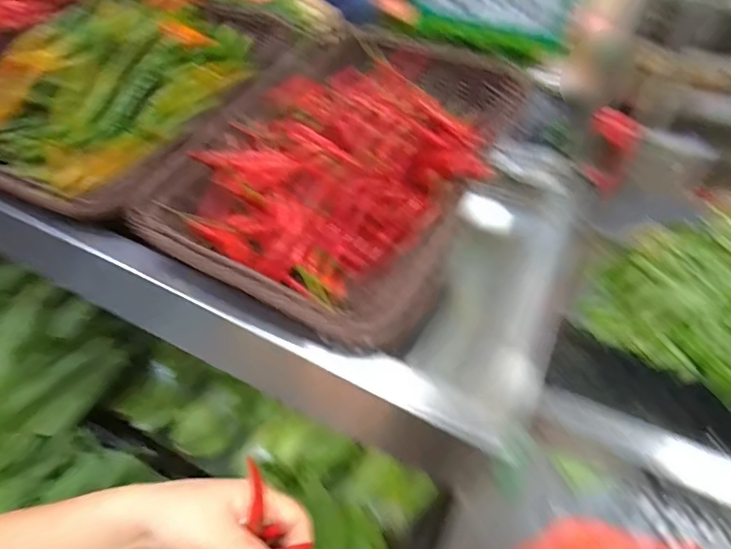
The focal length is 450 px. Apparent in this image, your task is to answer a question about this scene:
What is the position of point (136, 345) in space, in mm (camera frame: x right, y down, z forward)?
(-399, 123, 784)

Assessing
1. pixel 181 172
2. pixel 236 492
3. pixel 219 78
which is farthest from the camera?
pixel 219 78

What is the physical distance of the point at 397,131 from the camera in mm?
414

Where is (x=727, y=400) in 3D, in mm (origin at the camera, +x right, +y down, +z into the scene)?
(611, 213, 762)

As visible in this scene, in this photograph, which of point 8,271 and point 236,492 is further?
point 8,271

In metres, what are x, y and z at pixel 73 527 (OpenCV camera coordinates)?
(-0.199, 0.172, 0.308)

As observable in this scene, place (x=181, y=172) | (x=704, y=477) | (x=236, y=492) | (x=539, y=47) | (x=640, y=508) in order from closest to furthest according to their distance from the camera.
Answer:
(x=236, y=492), (x=181, y=172), (x=539, y=47), (x=640, y=508), (x=704, y=477)

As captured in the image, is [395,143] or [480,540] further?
[480,540]

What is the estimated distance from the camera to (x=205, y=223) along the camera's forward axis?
0.378 m

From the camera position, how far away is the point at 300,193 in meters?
0.388

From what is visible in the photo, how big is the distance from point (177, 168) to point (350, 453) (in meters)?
0.538

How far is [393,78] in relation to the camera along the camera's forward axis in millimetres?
455

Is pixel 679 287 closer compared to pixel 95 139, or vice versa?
pixel 95 139

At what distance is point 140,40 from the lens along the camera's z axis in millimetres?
429

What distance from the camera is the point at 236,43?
1.615 ft

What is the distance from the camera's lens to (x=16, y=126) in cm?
43.8

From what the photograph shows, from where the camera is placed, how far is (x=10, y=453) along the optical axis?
65.7 centimetres

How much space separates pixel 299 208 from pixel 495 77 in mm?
249

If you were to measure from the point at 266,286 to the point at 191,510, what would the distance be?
15.9 centimetres

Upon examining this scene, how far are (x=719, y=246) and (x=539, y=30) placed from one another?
772 millimetres

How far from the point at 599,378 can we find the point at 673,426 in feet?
0.497

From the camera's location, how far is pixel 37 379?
2.208 feet

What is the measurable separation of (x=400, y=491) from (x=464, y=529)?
14.6 centimetres
